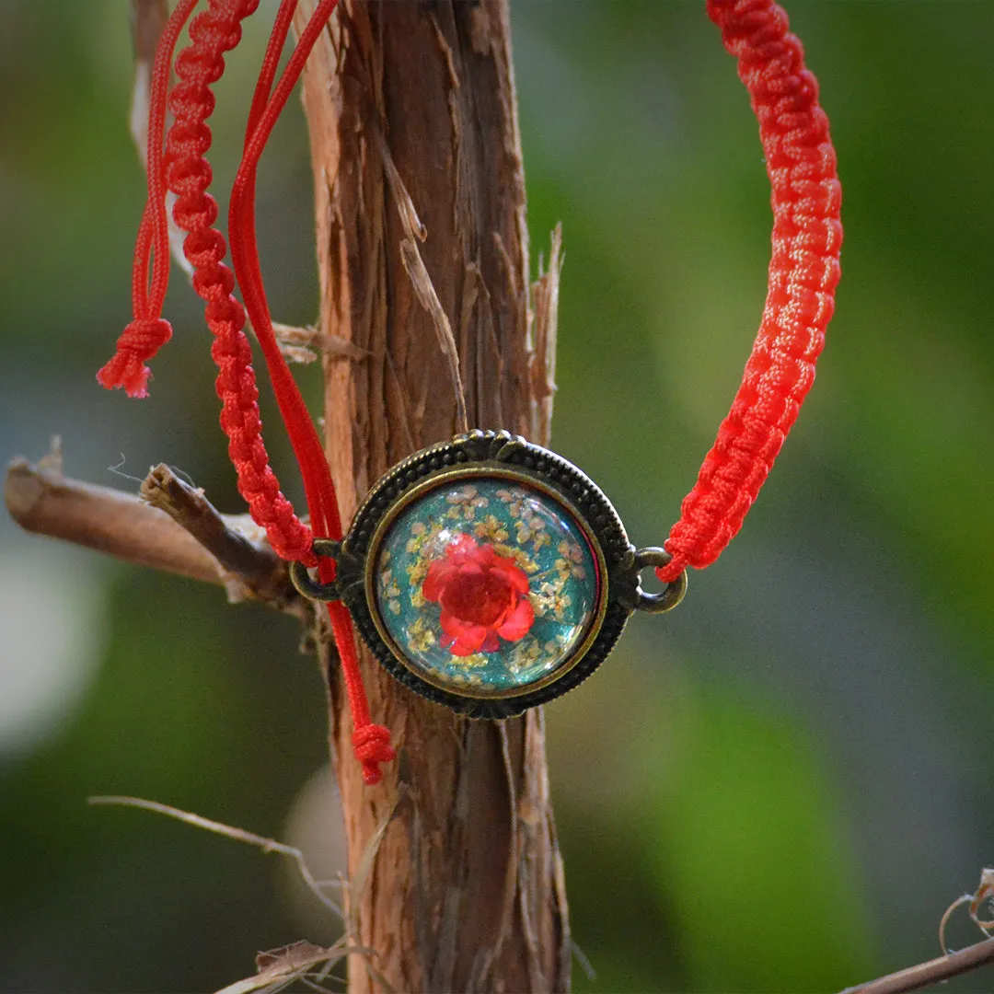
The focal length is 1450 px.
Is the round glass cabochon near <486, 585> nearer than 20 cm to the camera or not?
Yes.
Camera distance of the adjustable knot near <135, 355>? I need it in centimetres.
11.8 cm.
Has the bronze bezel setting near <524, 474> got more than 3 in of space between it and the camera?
Yes.
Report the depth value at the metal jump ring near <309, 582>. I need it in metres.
0.119 m.
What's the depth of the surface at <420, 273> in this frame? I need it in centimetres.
11.9 cm.
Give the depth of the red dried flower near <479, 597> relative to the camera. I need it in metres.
0.118 m.
